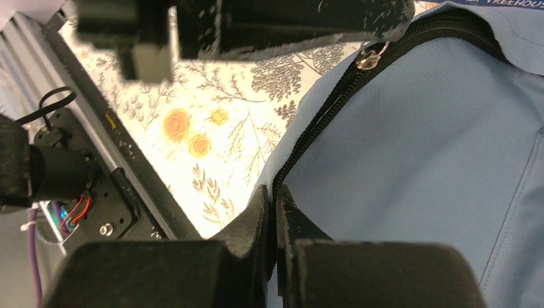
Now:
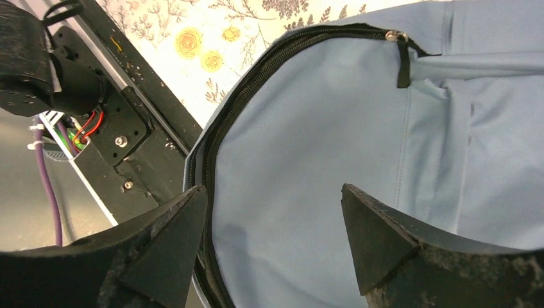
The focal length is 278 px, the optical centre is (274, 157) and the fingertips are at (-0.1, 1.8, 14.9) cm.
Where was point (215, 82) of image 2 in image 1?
[202, 168]
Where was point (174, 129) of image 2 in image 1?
[163, 212]
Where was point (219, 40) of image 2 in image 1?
[207, 123]
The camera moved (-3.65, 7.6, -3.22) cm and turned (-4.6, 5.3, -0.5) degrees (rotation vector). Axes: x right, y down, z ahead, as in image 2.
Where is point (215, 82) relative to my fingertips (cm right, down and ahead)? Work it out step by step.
In image 1: (202, 168)
Lens distortion: small
Corrected for the turn = (202, 168) rotated by (4.6, -5.3, 0.5) degrees = (174, 145)
Disparity in y = 145 - 82 = 63 px
Pixels from centre = 145 - 157 = -12 px
Depth = (focal length · move down - pixels from centre · move ahead) / disparity = (278 · 7.6 - (-12) · (-3.22)) / 63 = (2112.8 - 38.64) / 63 = 2074.16 / 63 = 32.9 cm
Right of the camera = (x - centre x) · depth / focal length = (215 - 274) · 32.9 / 278 = -7.0 cm
Down from the camera = (y - centre y) · depth / focal length = (82 - 157) · 32.9 / 278 = -8.9 cm
Offset = (right, down, depth) - fingertips = (-7.0, -8.9, 32.9) - (-0.1, 1.8, 14.9) = (-6.9, -10.7, 18.0) cm
Is that point where the fingertips would close? no
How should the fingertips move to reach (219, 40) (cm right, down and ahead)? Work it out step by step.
In image 1: (207, 123)
Lens distortion: small
Corrected for the turn = (207, 123) rotated by (4.6, -5.3, 0.5) degrees = (178, 98)
Disparity in y = 98 - 40 = 58 px
Pixels from centre = 98 - 157 = -59 px
Depth = (focal length · move down - pixels from centre · move ahead) / disparity = (278 · 7.6 - (-59) · (-3.22)) / 58 = (2112.8 - 189.98) / 58 = 1922.82 / 58 = 33.2 cm
Right of the camera ≈ -6.7 cm
Down from the camera ≈ -14.0 cm
Offset = (right, down, depth) - fingertips = (-6.7, -14.0, 33.2) - (-0.1, 1.8, 14.9) = (-6.6, -15.8, 18.3) cm
Is that point where the fingertips would close? no
